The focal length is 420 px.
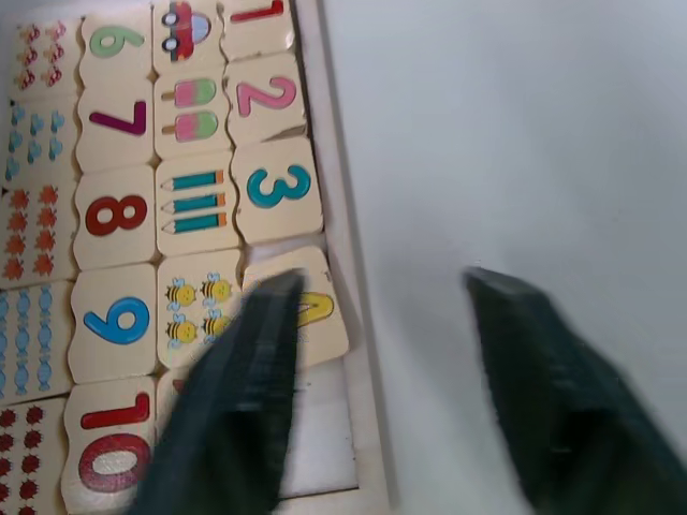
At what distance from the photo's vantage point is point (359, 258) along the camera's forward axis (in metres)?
0.136

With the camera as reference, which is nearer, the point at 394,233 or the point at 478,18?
the point at 394,233

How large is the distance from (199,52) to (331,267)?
0.098 m

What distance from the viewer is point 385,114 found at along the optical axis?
15.0cm

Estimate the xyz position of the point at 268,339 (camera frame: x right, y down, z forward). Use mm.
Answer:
(-12, 13, 68)

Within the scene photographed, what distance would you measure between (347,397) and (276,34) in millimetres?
133

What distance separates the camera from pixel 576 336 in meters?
0.067

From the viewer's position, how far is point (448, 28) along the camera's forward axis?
15.9cm

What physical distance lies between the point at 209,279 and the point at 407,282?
6.3 cm

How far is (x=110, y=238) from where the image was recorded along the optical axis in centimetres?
14.0

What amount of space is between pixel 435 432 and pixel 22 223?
0.503 feet

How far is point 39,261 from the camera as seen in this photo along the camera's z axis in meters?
0.139

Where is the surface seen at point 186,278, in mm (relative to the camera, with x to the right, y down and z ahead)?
(-50, 7, 135)

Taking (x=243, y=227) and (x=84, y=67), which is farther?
(x=84, y=67)

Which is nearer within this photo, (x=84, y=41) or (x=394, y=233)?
(x=394, y=233)

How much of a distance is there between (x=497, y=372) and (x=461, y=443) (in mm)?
52

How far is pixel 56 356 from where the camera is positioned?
131 millimetres

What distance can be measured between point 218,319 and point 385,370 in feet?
0.178

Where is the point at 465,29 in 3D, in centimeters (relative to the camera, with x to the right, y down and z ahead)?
(4.7, -8.6, 15.8)

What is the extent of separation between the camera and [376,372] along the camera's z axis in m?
0.127

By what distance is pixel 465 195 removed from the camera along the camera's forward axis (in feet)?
0.463
